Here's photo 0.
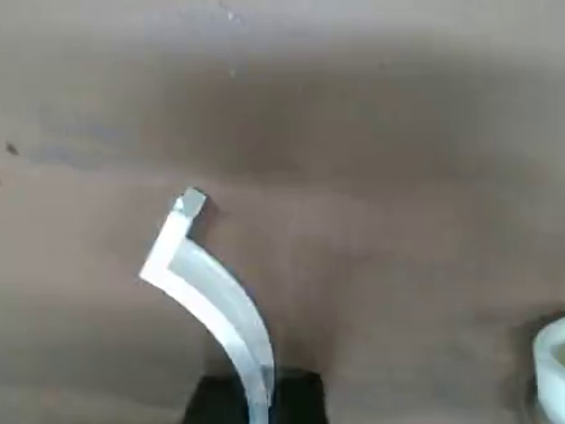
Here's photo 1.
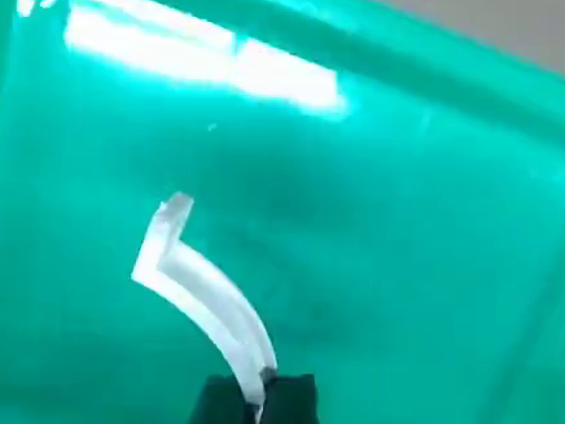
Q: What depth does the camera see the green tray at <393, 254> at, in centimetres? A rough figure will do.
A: 24
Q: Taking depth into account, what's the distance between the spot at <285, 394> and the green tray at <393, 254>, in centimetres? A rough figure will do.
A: 13
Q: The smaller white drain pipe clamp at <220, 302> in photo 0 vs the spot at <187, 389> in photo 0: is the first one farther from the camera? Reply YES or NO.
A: NO
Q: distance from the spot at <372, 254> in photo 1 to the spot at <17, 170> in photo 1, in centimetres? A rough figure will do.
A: 17
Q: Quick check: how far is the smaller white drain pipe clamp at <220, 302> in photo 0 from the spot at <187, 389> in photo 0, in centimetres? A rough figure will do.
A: 5
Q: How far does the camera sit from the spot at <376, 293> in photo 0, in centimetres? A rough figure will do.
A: 15
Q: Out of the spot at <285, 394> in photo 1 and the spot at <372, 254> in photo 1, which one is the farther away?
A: spot at <372, 254> in photo 1
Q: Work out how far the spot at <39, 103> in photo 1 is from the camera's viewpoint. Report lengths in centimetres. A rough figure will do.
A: 22
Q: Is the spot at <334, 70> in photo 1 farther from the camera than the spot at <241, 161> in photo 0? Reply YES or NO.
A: YES
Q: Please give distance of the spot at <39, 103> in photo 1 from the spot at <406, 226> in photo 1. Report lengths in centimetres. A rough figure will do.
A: 17
